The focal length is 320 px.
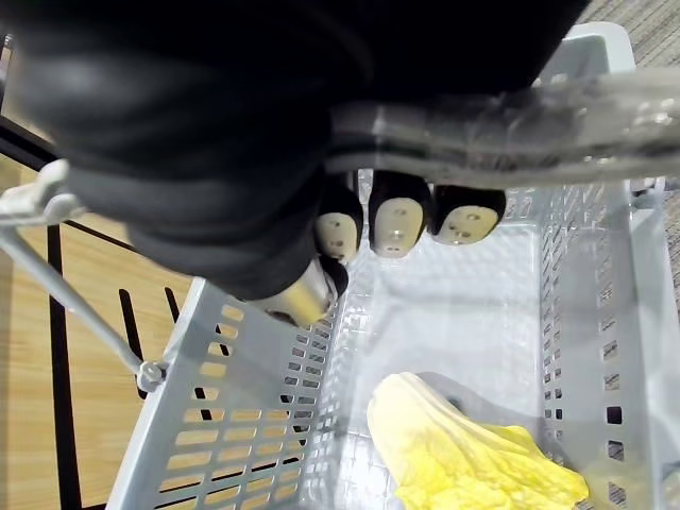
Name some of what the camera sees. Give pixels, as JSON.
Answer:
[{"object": "cabbage", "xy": [471, 454]}]

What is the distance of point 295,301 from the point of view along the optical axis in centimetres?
9.2

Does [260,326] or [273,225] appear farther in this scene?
[260,326]

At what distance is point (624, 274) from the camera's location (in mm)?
144

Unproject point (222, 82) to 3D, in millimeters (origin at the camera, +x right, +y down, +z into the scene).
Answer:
(-15, -26, 45)

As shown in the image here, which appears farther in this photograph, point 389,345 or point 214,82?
point 389,345

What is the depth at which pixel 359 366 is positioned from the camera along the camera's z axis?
0.37m

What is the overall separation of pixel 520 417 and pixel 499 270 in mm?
144

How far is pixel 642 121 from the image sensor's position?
0.06 m

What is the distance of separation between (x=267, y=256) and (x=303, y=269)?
0.053 feet

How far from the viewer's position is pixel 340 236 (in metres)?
0.10

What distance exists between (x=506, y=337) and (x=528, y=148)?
307 mm

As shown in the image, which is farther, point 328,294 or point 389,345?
point 389,345

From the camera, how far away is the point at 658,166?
0.06m

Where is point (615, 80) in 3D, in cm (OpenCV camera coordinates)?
(5.3, -3.5, 5.8)

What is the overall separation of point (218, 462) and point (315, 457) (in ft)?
0.45

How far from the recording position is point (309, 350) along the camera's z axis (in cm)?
34.8

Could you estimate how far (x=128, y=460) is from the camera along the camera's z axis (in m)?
0.19
